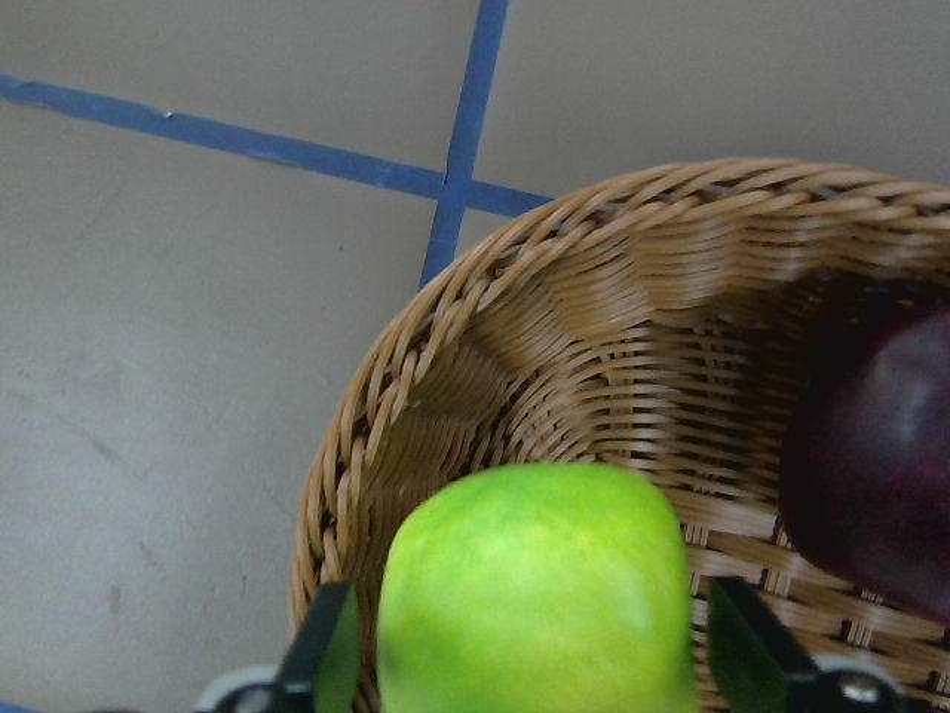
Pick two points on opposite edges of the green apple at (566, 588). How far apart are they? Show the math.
Real size ≈ 8.0 cm
Endpoints: (382, 588), (688, 588)
Size in pixels = 688 − 382 = 306 px
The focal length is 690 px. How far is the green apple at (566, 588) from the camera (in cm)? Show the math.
Distance from the camera = focal length × real size / size in pixels = 690 × 8.0 / 306 = 18.0 cm
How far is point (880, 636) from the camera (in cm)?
23.2
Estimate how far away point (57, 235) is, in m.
0.256
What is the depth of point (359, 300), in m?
0.251
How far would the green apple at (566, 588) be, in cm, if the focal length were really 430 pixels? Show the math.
Distance from the camera = focal length × real size / size in pixels = 430 × 8.0 / 306 = 11.2 cm
